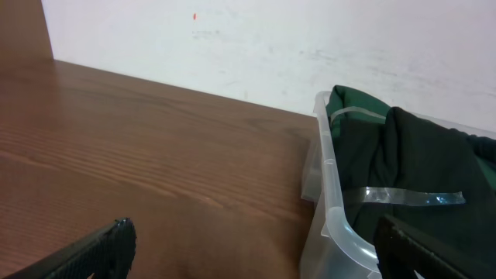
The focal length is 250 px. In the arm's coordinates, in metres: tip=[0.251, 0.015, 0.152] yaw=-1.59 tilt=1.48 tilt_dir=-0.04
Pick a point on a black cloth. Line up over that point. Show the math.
Black cloth: at (404, 154)
Going straight down, the gripper lands: below the image
Offset right in the image ≈ 0.139 m
Offset up in the image ≈ 0.112 m
Image right, in the arm's axes = (cos(yaw), sin(yaw)) = (cos(-1.59), sin(-1.59)) = (-0.019, -1.000)
Image up, in the arm's axes = (-sin(yaw), cos(yaw)) = (1.000, -0.019)
Move = offset right · image right + offset up · image up = 0.139 · (-0.019, -1.000) + 0.112 · (1.000, -0.019) = (0.109, -0.141) m
Target = tip + move = (0.251, 0.015) + (0.109, -0.141) = (0.360, -0.126) m
Distance to move = √(0.109² + (-0.141)²) = 0.178 m
Already lined up (within 0.02 m)? 0.178 ≥ 0.02, so no
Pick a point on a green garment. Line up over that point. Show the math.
Green garment: at (349, 97)
Going straight down, the gripper lands: below the image
Offset right in the image ≈ 0.135 m
Offset up in the image ≈ 0.244 m
Image right, in the arm's axes = (cos(yaw), sin(yaw)) = (cos(-1.59), sin(-1.59)) = (-0.019, -1.000)
Image up, in the arm's axes = (-sin(yaw), cos(yaw)) = (1.000, -0.019)
Move = offset right · image right + offset up · image up = 0.135 · (-0.019, -1.000) + 0.244 · (1.000, -0.019) = (0.241, -0.140) m
Target = tip + move = (0.251, 0.015) + (0.241, -0.140) = (0.492, -0.125) m
Distance to move = √(0.241² + (-0.140)²) = 0.279 m
Already lined up (within 0.02 m)? 0.279 ≥ 0.02, so no
